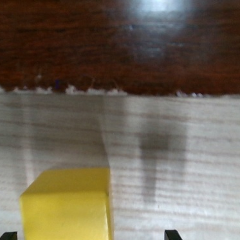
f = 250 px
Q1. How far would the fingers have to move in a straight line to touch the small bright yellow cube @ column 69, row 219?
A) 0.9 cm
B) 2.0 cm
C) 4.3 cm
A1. C) 4.3 cm

